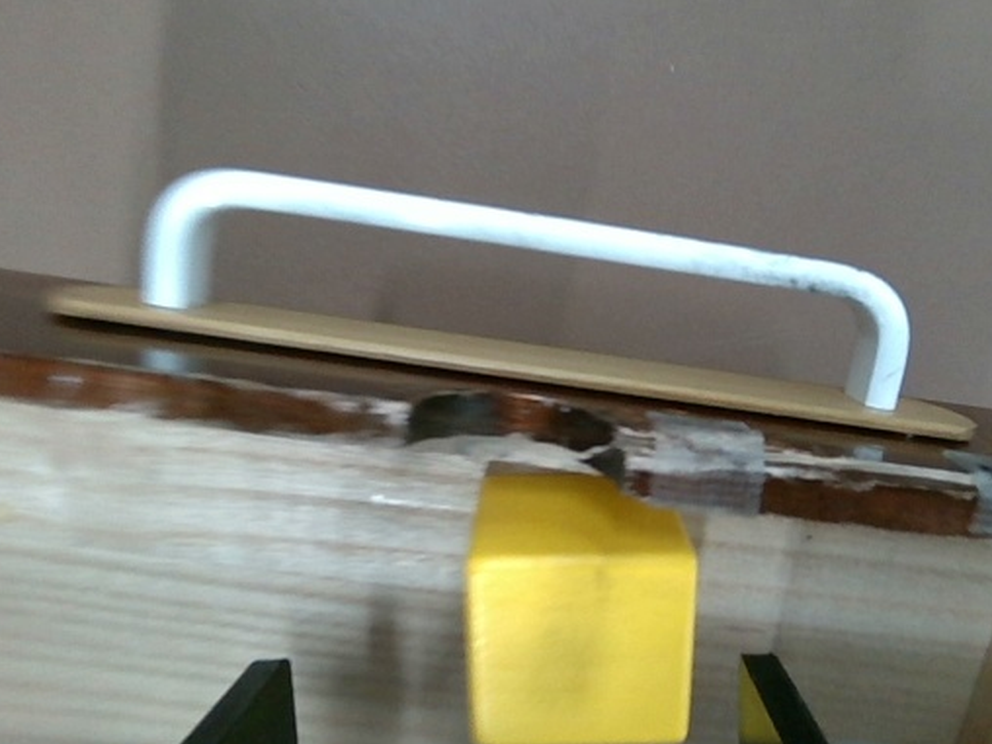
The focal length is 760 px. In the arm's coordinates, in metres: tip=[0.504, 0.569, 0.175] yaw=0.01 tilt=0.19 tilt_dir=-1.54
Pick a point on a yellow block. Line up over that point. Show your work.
Yellow block: at (577, 610)
Spot straight below the gripper: (517, 668)
Error right in the image ≈ 0.013 m
Error up in the image ≈ 0.019 m
Image right, in the arm's axes = (cos(yaw), sin(yaw)) = (cos(0.01), sin(0.01)) = (1.000, 0.010)
Image up, in the arm's axes = (-sin(yaw), cos(yaw)) = (-0.010, 1.000)
Move = error right × image right + error up × image up = 0.013 × (1.000, 0.010) + 0.019 × (-0.010, 1.000) = (0.013, 0.019) m
Target = tip + move = (0.504, 0.569) + (0.013, 0.019) = (0.517, 0.588) m
Length of the move = √(0.013² + 0.019²) = 0.023 m
Lined up before the move (within 0.02 m)? 0.023 ≥ 0.02, so no
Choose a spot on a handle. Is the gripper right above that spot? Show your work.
Handle: at (524, 233)
Spot straight below the gripper: (517, 668)
Error right in the image ≈ 0.003 m
Error up in the image ≈ 0.091 m
Image right, in the arm's axes = (cos(yaw), sin(yaw)) = (cos(0.01), sin(0.01)) = (1.000, 0.010)
Image up, in the arm's axes = (-sin(yaw), cos(yaw)) = (-0.010, 1.000)
Move = error right × image right + error up × image up = 0.003 × (1.000, 0.010) + 0.091 × (-0.010, 1.000) = (0.002, 0.091) m
Target = tip + move = (0.504, 0.569) + (0.002, 0.091) = (0.506, 0.660) m
Length of the move = √(0.002² + 0.091²) = 0.091 m
Lined up (within 0.02 m)? 0.091 ≥ 0.02, so no
